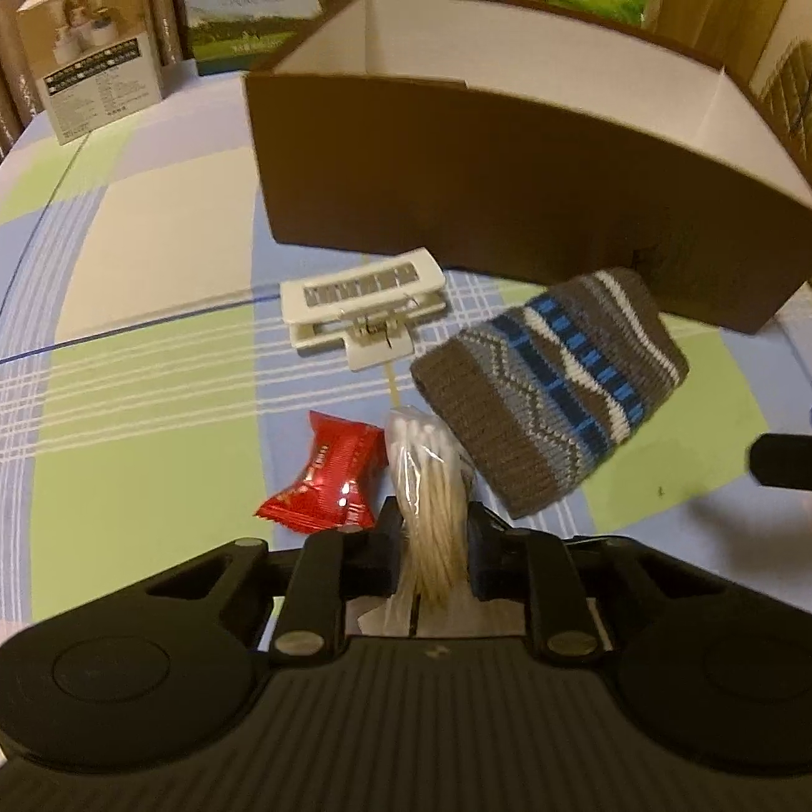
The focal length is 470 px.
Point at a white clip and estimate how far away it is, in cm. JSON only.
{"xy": [363, 308], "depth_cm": 22.6}
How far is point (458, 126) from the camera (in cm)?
18.9
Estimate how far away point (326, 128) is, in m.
0.196
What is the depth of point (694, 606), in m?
0.062
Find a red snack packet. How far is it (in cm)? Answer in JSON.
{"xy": [332, 495], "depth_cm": 17.4}
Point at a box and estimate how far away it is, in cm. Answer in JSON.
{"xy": [110, 80], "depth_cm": 30.4}
